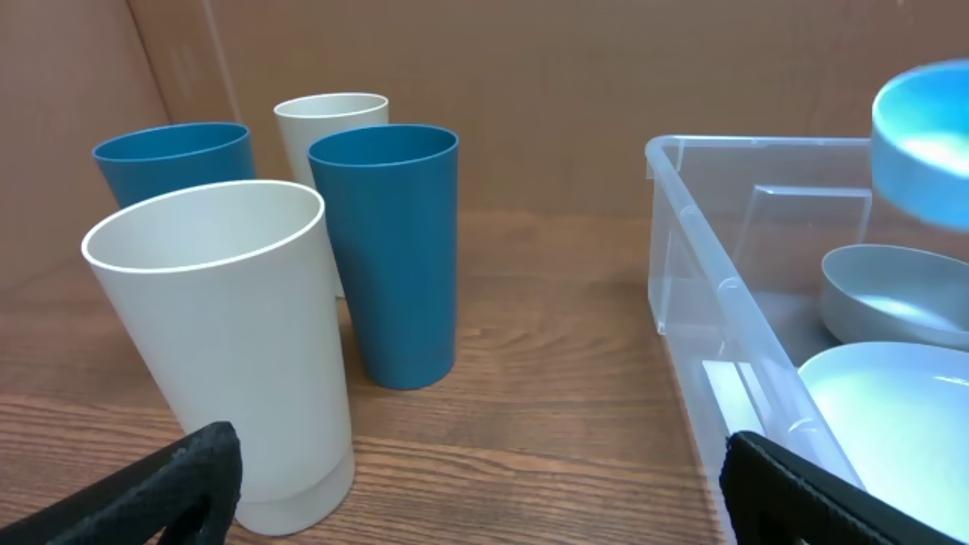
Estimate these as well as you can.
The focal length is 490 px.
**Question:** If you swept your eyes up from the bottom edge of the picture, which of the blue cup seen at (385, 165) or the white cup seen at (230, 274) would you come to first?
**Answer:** the white cup

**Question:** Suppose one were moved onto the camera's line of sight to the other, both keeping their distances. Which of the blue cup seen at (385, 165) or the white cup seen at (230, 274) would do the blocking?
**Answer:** the white cup

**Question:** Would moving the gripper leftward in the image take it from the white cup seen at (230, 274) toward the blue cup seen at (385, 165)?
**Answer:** no

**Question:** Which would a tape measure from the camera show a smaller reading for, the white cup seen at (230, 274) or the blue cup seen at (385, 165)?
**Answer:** the white cup

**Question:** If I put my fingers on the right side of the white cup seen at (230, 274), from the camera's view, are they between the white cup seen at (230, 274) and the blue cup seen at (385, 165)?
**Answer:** yes

